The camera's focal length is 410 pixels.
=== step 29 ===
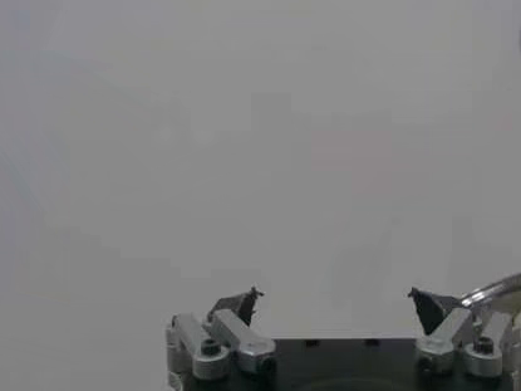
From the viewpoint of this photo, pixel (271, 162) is 0.66 meters away.
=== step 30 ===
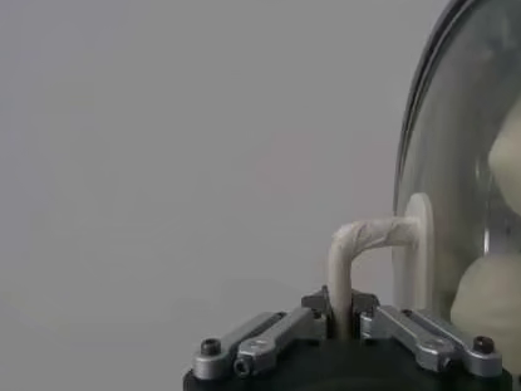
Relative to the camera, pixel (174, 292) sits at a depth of 0.45 meters.
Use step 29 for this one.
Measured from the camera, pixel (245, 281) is 0.65 meters away.
